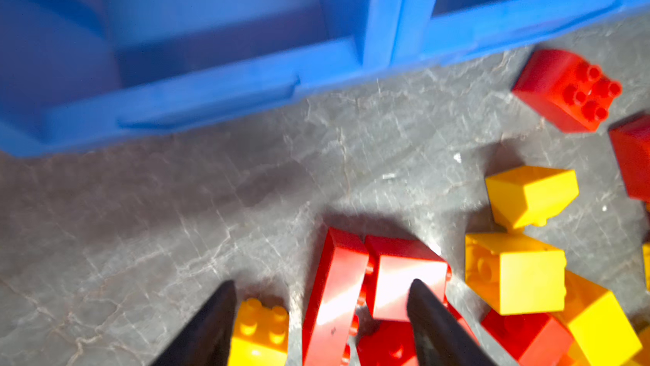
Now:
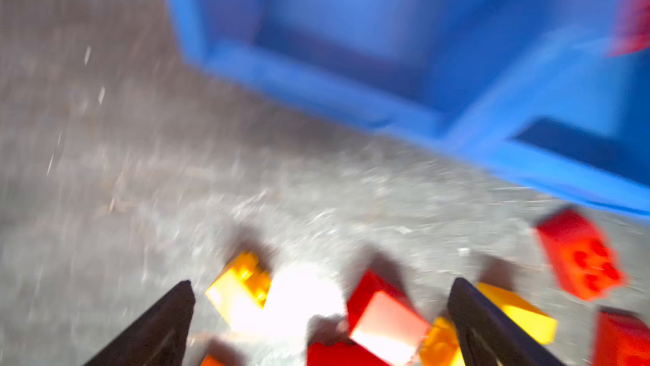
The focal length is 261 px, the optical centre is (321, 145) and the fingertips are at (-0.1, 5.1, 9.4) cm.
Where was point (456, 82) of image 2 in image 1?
out of view
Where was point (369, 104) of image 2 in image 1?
[267, 72]
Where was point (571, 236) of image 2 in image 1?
[552, 77]
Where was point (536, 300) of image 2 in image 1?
[548, 159]
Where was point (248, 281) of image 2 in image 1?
[255, 334]
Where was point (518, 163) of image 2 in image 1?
[459, 37]
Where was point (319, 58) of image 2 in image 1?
[196, 57]
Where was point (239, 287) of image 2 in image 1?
[249, 347]
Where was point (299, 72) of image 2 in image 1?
[171, 86]
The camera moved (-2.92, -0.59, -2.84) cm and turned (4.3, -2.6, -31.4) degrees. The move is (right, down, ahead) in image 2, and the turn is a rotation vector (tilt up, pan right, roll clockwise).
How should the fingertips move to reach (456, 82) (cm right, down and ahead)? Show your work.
In image 1: out of view, so can't triangulate
Estimated depth ≈ 14.1 cm
Right of the camera ≈ 7.3 cm
Down from the camera ≈ -3.2 cm
From the fingertips = (right, down, depth) - fingertips = (7.3, -3.2, 14.1) - (-0.1, 5.1, 9.4) = (7.4, -8.3, 4.7) cm
Between the fingers? no
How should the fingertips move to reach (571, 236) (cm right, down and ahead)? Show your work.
In image 1: (552, 77)
Lens distortion: small
With the camera's turn undone = (552, 77) rotated by (-4.3, 2.6, 31.4) degrees = (571, 233)
Disparity in y = 233 - 236 = -3 px, too small to triangulate
Estimated depth ≈ 18.2 cm
Right of the camera ≈ 17.6 cm
Down from the camera ≈ 6.0 cm
From the fingertips = (right, down, depth) - fingertips = (17.6, 6.0, 18.2) - (-0.1, 5.1, 9.4) = (17.7, 0.9, 8.8) cm
Between the fingers? no
